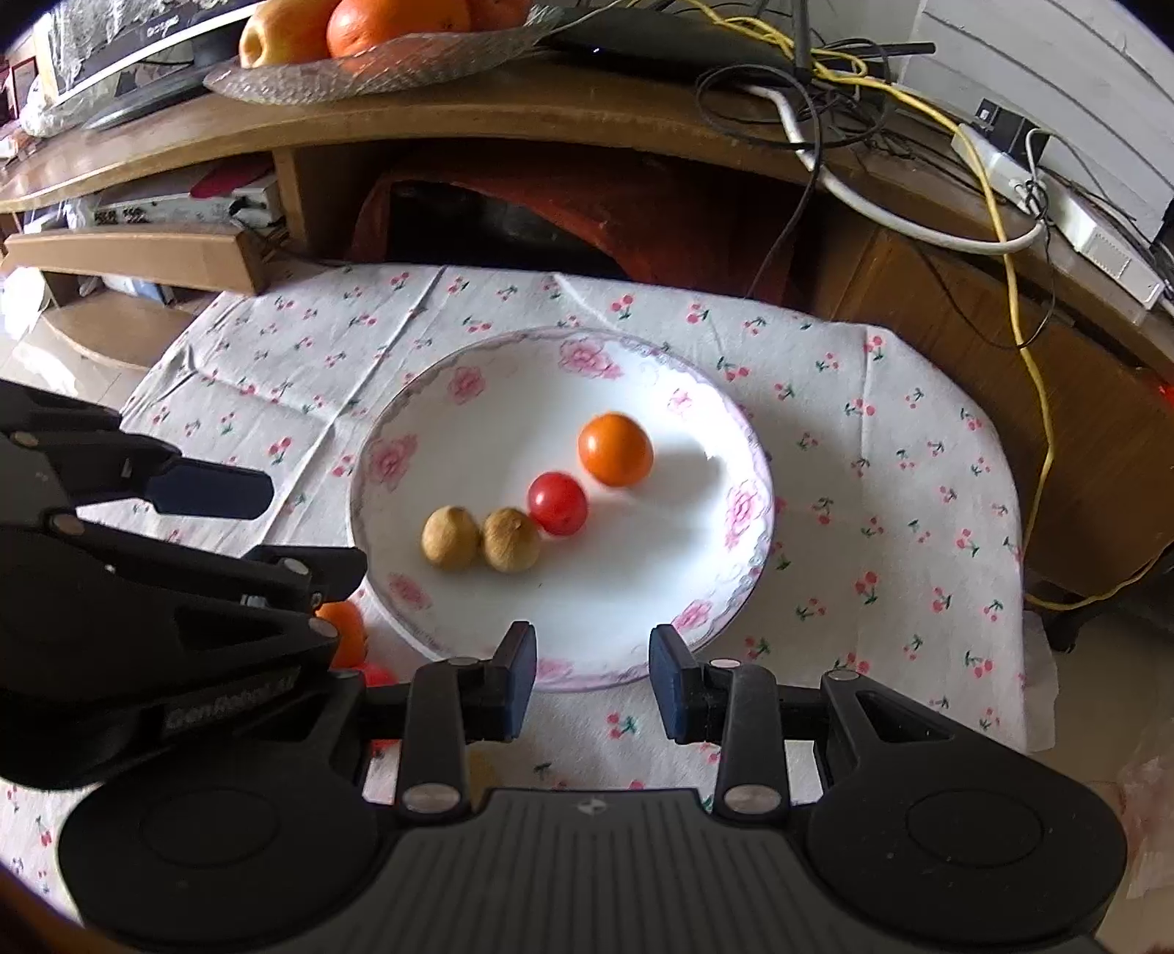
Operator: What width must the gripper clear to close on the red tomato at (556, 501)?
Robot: 2.8 centimeters or so.
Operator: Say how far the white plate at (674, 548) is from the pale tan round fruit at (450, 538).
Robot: Close to 9.9 centimeters.
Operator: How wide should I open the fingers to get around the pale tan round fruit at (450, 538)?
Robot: Looks like 2.5 centimeters.
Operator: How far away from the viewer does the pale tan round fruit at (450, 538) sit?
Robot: 22.0 centimeters, roughly.
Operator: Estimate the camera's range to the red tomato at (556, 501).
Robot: 23.0 centimeters or so.
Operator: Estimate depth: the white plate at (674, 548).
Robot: Estimated at 24.4 centimeters.
